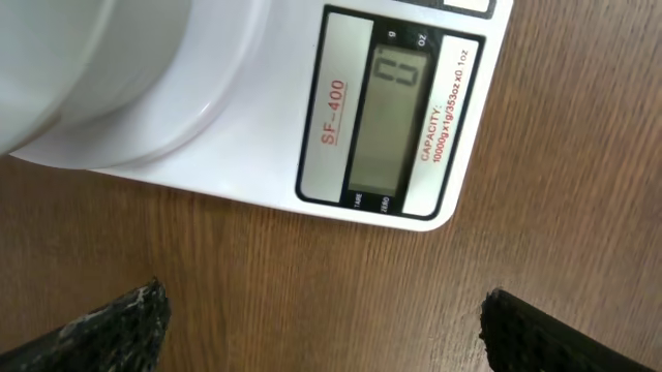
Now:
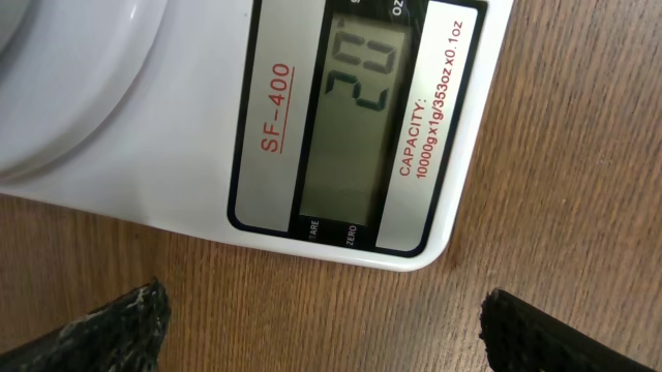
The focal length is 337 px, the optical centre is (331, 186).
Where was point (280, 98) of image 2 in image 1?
[337, 105]
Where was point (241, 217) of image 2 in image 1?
[305, 191]
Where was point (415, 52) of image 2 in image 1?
[433, 72]
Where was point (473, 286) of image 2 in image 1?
[472, 244]
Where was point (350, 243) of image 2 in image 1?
[383, 210]
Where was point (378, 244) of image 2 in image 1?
[404, 210]
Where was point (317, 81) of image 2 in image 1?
[363, 92]
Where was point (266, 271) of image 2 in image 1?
[312, 235]
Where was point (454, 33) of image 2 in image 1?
[462, 58]
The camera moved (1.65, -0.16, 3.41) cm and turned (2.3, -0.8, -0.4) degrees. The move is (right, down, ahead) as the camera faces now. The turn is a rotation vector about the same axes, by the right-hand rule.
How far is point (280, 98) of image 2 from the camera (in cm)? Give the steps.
Match in image 1: (337, 105)
Lens distortion: small
Without the rotation = (337, 105) rotated by (-2.3, 0.8, 0.4) degrees = (342, 119)
Shift in x = 342 - 280 = 62 px
Pixels from centre = 342 - 331 = 11 px
Depth = (focal length * move right - pixels from centre * move ahead) / shift = (337 * 1.65 - 11 * 3.41) / 62 = (556.05 - 37.51) / 62 = 518.54 / 62 = 8.4 cm
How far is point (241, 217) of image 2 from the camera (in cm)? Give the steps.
Match in image 1: (305, 191)
Lens distortion: small
Without the rotation = (305, 191) rotated by (-2.3, 0.8, 0.4) degrees = (310, 204)
Shift in x = 310 - 241 = 69 px
Pixels from centre = 310 - 331 = -21 px
Depth = (focal length * move right - pixels from centre * move ahead) / shift = (337 * 1.65 - (-21) * 3.41) / 69 = (556.05 - (-71.61)) / 69 = 627.66 / 69 = 9.1 cm
